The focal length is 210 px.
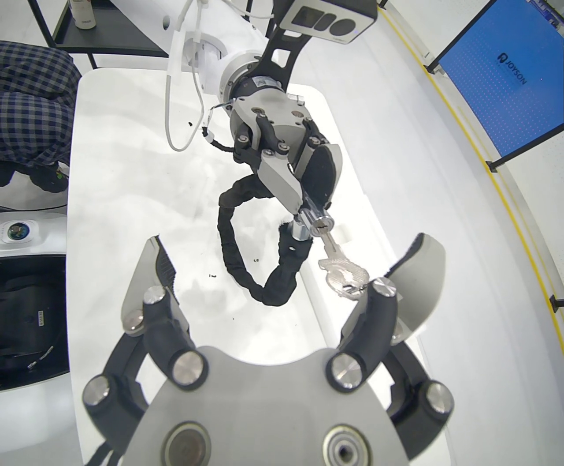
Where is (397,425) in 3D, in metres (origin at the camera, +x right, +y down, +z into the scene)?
(0.037, 0.060, 0.057)

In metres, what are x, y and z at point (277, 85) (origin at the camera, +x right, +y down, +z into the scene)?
(0.004, -0.148, 0.219)

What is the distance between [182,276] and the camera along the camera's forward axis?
34.8 cm

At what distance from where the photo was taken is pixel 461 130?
2217mm

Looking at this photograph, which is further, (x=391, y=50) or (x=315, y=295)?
(x=391, y=50)

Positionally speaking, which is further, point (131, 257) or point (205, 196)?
point (205, 196)

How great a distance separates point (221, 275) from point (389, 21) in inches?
170.69

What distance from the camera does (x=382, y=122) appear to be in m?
1.754

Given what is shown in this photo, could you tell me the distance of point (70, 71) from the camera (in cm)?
50.6

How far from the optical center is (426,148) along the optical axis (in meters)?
1.835

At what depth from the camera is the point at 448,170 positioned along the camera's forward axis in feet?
5.978

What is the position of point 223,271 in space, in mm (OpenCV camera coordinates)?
(-91, 83, 370)

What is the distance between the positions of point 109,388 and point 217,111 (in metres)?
0.526

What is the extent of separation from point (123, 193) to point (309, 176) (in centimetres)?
34.7

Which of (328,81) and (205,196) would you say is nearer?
(205,196)

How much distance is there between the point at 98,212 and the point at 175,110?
26.4cm

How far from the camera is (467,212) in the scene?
5.547 feet

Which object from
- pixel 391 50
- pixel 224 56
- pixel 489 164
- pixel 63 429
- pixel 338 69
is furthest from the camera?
pixel 391 50

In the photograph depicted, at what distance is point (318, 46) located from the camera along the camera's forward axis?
6.137 ft

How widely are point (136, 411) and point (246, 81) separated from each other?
0.259m

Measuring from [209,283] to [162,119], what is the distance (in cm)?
34.9

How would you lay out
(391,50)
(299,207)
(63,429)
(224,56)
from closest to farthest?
(299,207) < (224,56) < (63,429) < (391,50)

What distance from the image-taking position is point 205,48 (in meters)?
0.234
